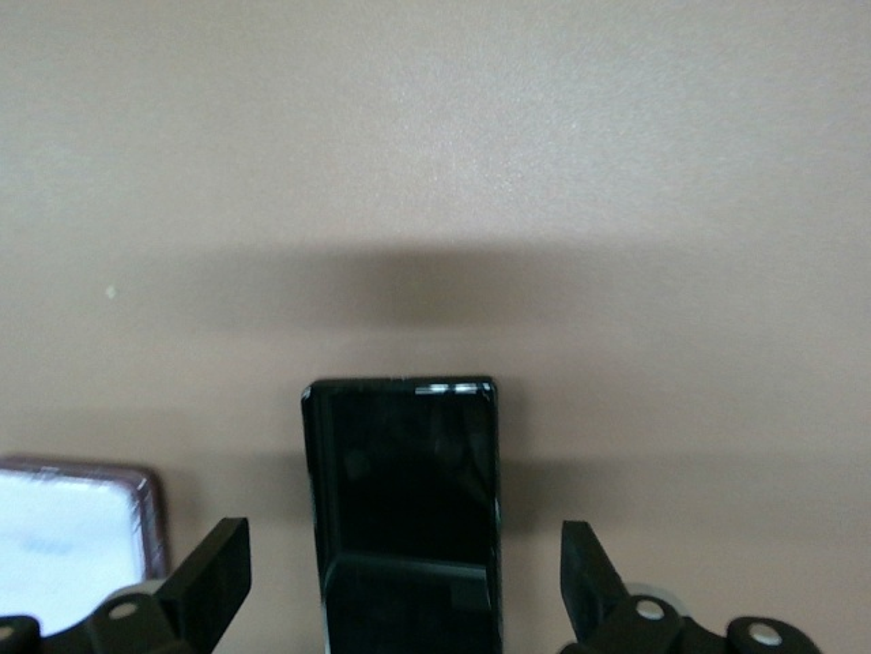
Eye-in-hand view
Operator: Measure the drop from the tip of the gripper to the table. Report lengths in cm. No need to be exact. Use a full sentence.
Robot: To bring its tips level with the table, the hand must descend 4 cm.
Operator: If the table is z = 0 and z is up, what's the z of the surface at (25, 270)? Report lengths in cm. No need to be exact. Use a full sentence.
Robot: Measured up from the table, the surface at (25, 270) is at 0 cm.
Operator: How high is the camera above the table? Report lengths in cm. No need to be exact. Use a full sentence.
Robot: The camera is 18 cm above the table.
